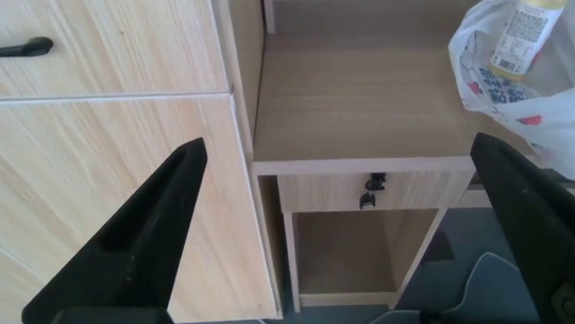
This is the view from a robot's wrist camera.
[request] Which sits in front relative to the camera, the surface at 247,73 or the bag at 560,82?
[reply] surface at 247,73
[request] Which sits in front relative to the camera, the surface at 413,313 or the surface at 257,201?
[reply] surface at 257,201
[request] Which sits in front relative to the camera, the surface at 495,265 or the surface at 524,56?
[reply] surface at 524,56
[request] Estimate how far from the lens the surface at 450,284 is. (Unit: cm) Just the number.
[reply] 108.4
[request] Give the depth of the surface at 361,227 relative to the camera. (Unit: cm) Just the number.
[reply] 107.4
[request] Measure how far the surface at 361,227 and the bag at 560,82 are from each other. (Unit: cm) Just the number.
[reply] 65.1
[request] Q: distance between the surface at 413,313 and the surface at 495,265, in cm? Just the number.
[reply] 32.4
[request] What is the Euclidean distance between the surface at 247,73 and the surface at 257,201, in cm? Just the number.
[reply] 20.8
